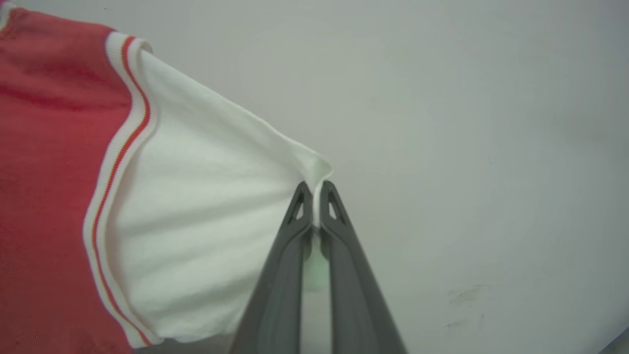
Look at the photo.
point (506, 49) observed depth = 11.8 inches
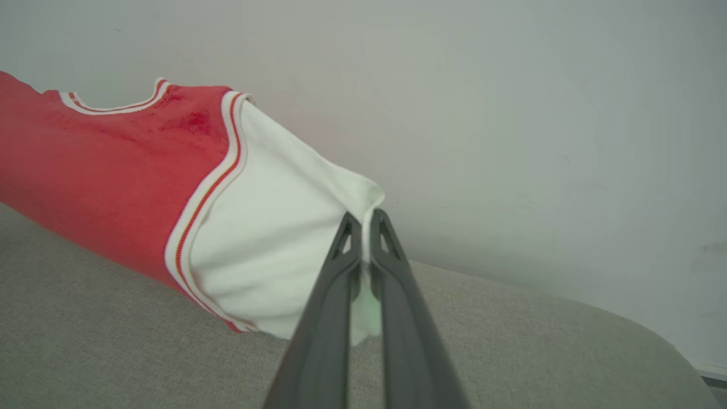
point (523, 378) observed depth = 9.0 inches
